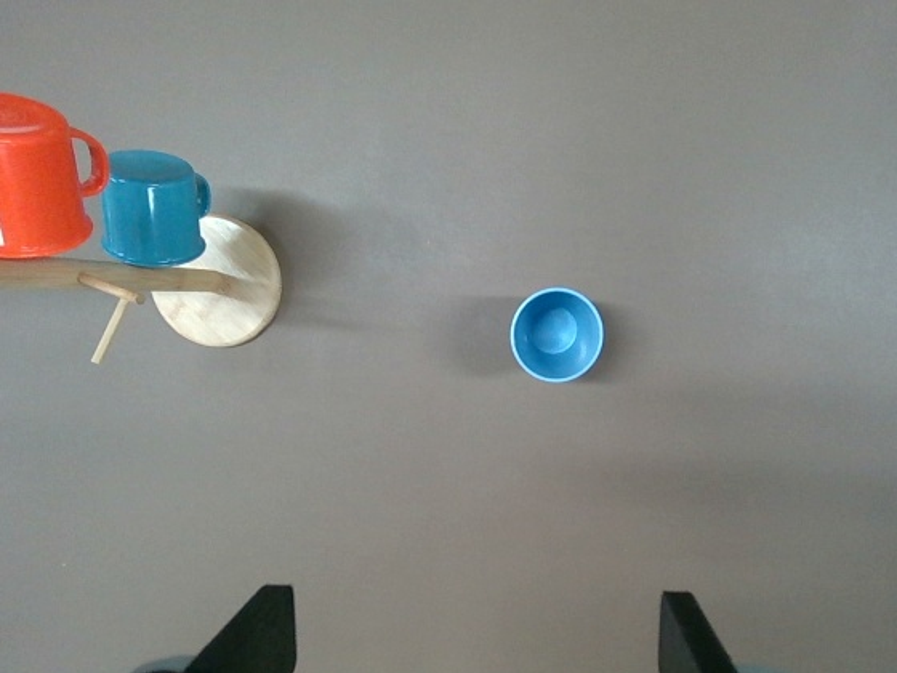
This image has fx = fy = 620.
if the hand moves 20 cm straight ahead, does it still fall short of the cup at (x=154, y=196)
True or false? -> true
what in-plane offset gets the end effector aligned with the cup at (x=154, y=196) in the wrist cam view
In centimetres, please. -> 26.2 cm to the left and 18.2 cm up in the gripper's own frame.
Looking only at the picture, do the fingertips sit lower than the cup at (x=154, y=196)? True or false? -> True.
